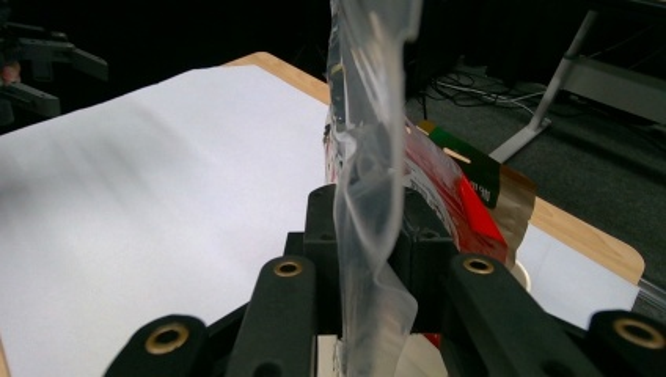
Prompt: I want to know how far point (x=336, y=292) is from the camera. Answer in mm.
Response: Point (x=336, y=292) sits about 80 millimeters away.

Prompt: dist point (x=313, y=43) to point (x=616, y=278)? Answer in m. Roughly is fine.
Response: roughly 1.54 meters

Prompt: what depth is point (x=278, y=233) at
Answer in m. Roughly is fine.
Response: Roughly 0.41 meters.

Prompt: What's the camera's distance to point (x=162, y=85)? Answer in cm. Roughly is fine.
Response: That's 65 centimeters.

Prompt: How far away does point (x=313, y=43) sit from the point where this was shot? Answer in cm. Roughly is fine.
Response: 163 centimeters, roughly.

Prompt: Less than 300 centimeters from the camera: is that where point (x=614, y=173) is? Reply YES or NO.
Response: YES

